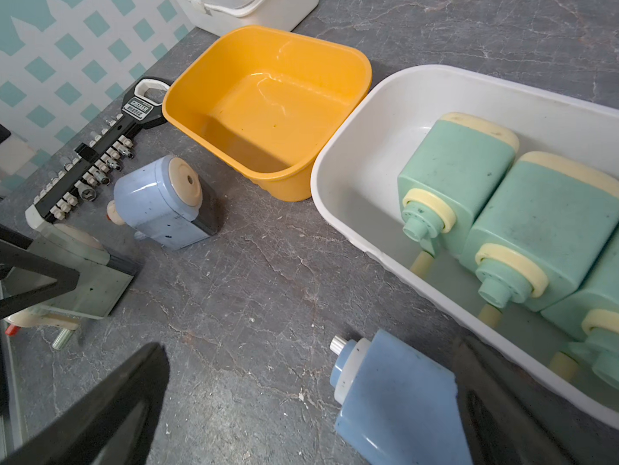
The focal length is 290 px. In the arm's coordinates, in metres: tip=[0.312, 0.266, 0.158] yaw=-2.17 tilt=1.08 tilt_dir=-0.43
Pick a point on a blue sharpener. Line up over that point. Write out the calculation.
Blue sharpener: at (396, 401)
Where the gripper would land: (348, 382)
Error right in the image ≈ 0.023 m
Error up in the image ≈ -0.007 m
Image right, in the arm's axes = (cos(yaw), sin(yaw)) = (cos(-2.17), sin(-2.17)) = (-0.564, -0.826)
Image up, in the arm's axes = (-sin(yaw), cos(yaw)) = (0.826, -0.564)
Move = error right × image right + error up × image up = 0.023 × (-0.564, -0.826) + (-0.007) × (0.826, -0.564) = (-0.019, -0.015) m
Goal = tip + move = (0.312, 0.266) + (-0.019, -0.015) = (0.293, 0.251) m
Length of the move = √((-0.019)² + (-0.015)²) = 0.024 m
Lined up to begin with (within 0.02 m)? 0.024 ≥ 0.02, so no
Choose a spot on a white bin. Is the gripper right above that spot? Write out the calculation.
White bin: at (346, 200)
Where the gripper would land: (348, 382)
Error right in the image ≈ -0.004 m
Error up in the image ≈ 0.151 m
Image right, in the arm's axes = (cos(yaw), sin(yaw)) = (cos(-2.17), sin(-2.17)) = (-0.564, -0.826)
Image up, in the arm's axes = (-sin(yaw), cos(yaw)) = (0.826, -0.564)
Move = error right × image right + error up × image up = -0.004 × (-0.564, -0.826) + 0.151 × (0.826, -0.564) = (0.127, -0.082) m
Goal = tip + move = (0.312, 0.266) + (0.127, -0.082) = (0.439, 0.184) m
Length of the move = √(0.127² + (-0.082)²) = 0.151 m
Lined up (within 0.02 m)? 0.151 ≥ 0.02, so no
